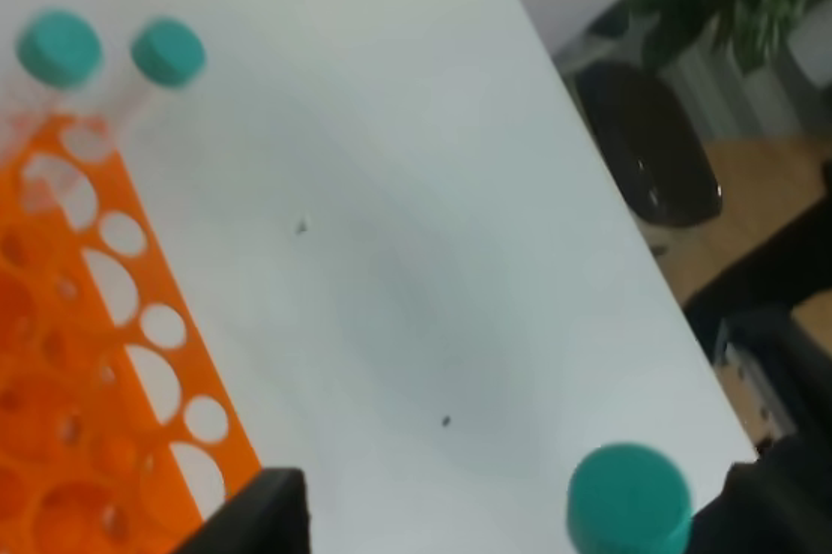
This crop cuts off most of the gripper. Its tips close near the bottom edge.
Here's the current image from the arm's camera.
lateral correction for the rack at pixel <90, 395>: Left by 0.14m.
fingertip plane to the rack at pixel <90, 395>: 0.17m.
